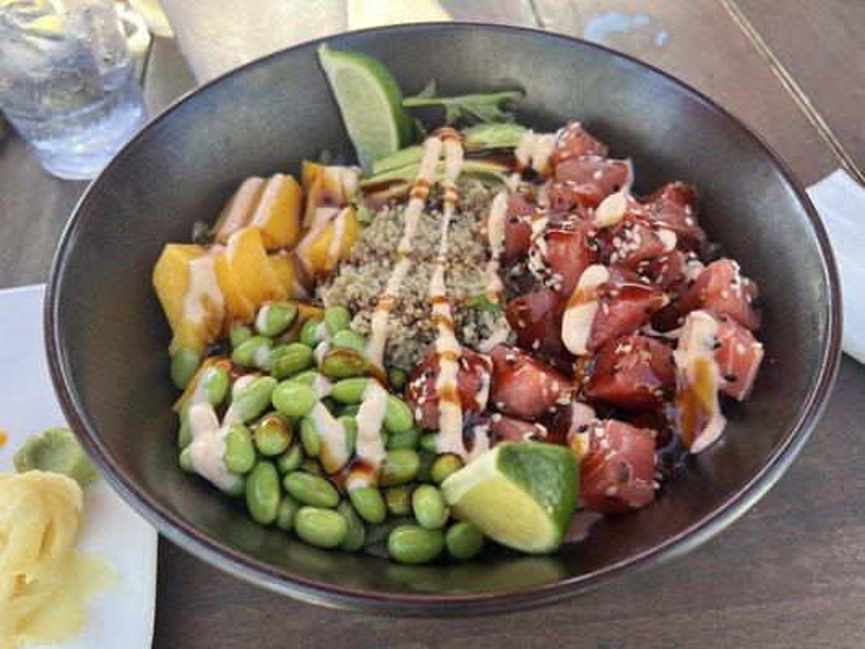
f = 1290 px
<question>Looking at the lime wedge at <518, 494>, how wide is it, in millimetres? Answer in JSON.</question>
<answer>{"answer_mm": 26}</answer>
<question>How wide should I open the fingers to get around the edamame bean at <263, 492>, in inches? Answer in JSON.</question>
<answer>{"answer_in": 0.3}</answer>
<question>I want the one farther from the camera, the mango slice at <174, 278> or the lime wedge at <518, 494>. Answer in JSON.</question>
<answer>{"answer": "mango slice"}</answer>
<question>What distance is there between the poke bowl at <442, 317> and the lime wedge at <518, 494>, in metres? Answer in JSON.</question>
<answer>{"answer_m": 0.070}</answer>
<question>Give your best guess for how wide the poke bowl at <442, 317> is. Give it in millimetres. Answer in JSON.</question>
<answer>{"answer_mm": 218}</answer>
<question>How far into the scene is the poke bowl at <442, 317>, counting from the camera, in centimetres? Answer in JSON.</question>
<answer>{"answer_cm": 35.8}</answer>
